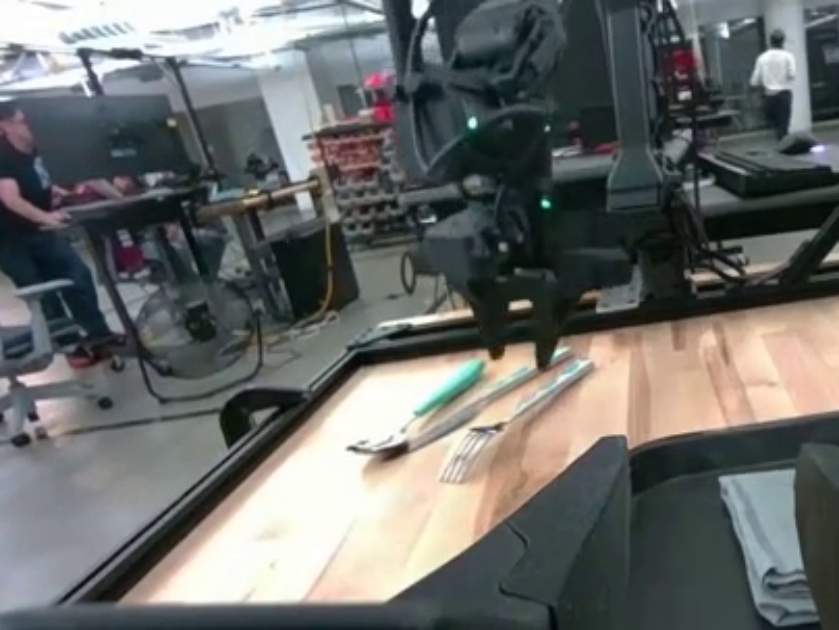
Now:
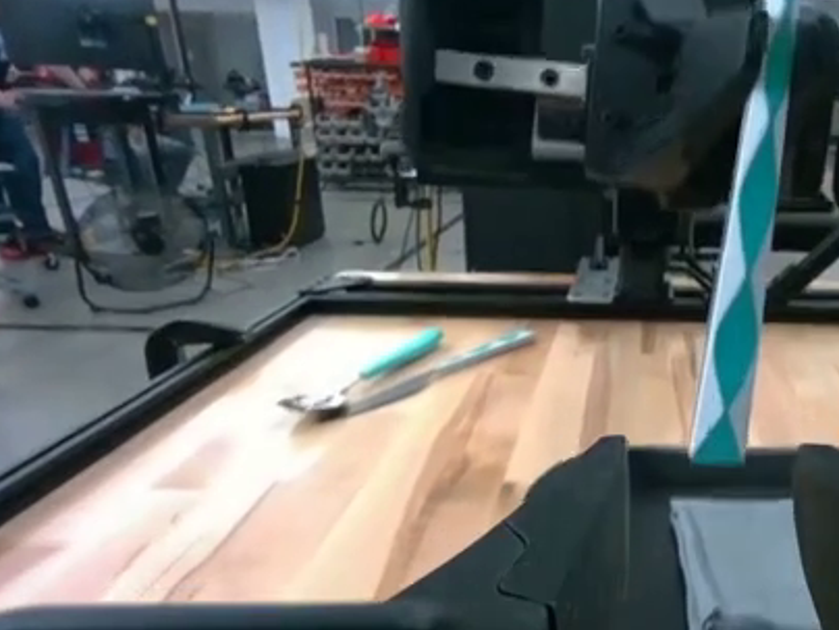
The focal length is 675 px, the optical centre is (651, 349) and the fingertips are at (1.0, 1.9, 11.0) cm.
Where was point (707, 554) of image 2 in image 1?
[759, 521]
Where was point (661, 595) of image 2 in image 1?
[719, 561]
